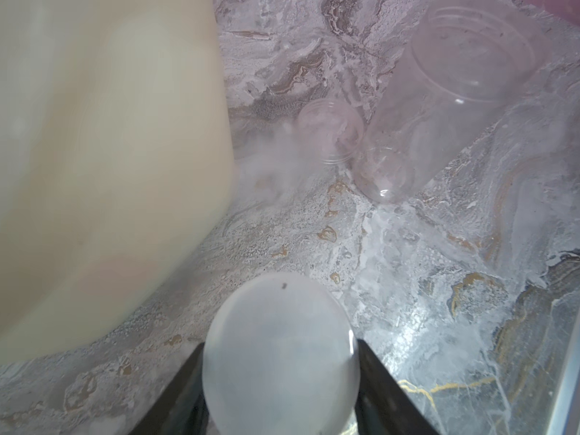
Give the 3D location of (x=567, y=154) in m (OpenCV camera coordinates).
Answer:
(0.287, -0.061, 0.260)

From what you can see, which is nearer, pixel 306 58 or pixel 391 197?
pixel 391 197

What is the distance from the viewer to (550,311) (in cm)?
20.2

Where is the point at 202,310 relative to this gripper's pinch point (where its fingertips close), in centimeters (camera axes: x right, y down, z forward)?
(-6.3, 1.6, 8.6)

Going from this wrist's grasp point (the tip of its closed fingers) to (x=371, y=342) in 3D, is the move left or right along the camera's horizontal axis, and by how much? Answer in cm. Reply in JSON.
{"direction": "right", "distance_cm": 6.3}

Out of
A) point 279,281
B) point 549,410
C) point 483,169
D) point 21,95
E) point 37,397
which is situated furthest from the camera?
point 483,169

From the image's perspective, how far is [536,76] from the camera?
0.300 m

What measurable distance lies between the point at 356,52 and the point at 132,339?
1.152 feet

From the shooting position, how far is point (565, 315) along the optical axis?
0.202m

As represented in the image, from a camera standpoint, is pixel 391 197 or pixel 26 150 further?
pixel 391 197

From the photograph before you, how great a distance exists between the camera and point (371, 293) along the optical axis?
0.196 m

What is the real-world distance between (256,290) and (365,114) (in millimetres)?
233

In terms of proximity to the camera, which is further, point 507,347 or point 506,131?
point 506,131

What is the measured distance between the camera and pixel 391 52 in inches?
11.76

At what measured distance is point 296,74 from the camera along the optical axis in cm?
27.4

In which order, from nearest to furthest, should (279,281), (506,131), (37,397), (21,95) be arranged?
(21,95), (279,281), (37,397), (506,131)

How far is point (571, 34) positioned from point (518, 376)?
0.424 m

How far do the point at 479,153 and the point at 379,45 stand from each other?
168mm

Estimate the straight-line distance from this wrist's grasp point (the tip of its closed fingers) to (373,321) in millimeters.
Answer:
117

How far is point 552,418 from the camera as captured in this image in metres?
0.176

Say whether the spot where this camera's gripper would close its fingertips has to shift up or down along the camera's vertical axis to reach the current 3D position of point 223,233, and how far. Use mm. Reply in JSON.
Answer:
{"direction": "up", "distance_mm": 37}

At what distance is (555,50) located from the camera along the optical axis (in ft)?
1.050

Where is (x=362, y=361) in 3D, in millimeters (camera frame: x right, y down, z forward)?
(24, 45, 83)

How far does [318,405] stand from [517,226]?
0.822 ft

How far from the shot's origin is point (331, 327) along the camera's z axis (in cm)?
8.5

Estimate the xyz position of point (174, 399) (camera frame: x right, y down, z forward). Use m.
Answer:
(-0.031, 0.045, 0.065)

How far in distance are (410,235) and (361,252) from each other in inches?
1.88
